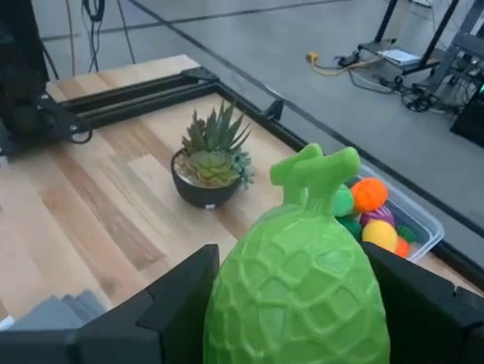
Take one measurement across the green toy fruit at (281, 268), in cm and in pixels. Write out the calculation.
Actual size ≈ 3.4 cm
Edges: (222, 268), (370, 268)
Apparent size = 370 - 222 = 148 px
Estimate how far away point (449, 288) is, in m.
0.073
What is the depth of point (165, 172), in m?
0.555
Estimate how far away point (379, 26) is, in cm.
361.9
